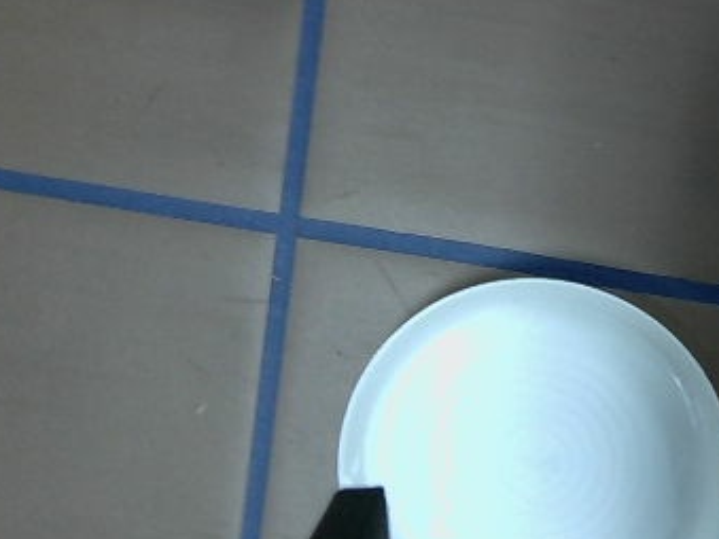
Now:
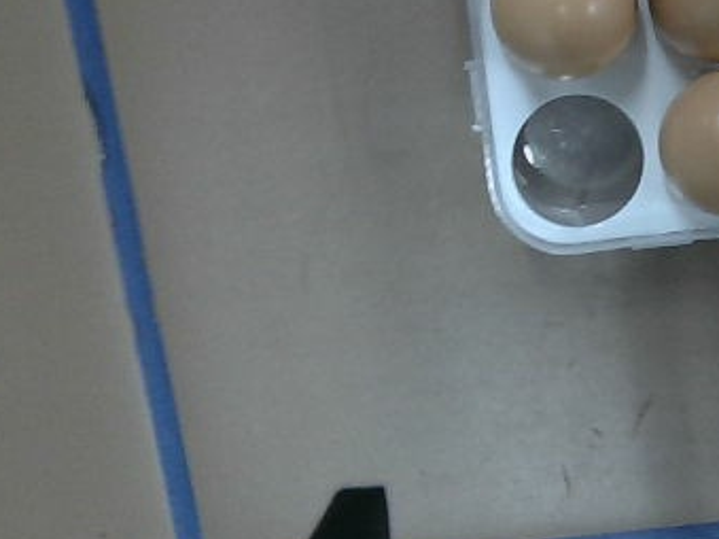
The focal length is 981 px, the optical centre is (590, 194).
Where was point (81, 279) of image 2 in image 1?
out of view
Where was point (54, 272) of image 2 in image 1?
out of view
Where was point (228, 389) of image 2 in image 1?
out of view
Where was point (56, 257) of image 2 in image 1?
out of view
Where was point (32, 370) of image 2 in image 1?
out of view
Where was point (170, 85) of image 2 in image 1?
out of view
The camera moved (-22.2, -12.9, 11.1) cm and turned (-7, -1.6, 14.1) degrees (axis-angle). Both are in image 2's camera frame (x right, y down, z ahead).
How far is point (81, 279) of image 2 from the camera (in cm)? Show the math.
Match in image 1: out of view, so can't triangulate
Estimated depth ≈ 33.9 cm
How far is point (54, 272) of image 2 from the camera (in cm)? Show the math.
Match in image 1: out of view, so can't triangulate
Estimated depth ≈ 33.8 cm
